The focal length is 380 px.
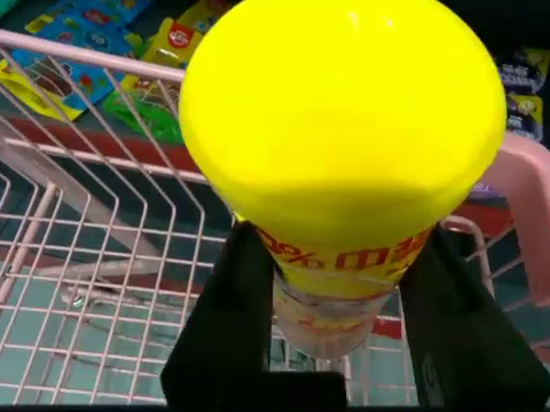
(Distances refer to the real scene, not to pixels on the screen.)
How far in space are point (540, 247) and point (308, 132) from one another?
0.498 feet

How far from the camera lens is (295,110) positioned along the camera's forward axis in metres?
0.060

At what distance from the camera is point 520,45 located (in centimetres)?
49.6

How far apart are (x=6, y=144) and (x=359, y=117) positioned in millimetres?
330

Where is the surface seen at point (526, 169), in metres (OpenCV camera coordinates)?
(0.119, -0.017, 0.166)

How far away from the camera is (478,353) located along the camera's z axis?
0.066 meters

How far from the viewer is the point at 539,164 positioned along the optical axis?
16.2 centimetres

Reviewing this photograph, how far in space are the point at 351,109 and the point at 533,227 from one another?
0.494 ft

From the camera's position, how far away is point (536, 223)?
160mm

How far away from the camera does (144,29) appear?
0.549 m

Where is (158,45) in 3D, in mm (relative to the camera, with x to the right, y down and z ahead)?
(-142, -199, 474)

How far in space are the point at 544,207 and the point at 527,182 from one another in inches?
0.64

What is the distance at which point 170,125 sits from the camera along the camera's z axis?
427 mm

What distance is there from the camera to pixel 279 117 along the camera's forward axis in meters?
0.061

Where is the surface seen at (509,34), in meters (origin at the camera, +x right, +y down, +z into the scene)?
(0.335, -0.246, 0.508)

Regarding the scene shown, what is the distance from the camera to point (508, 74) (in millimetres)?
473
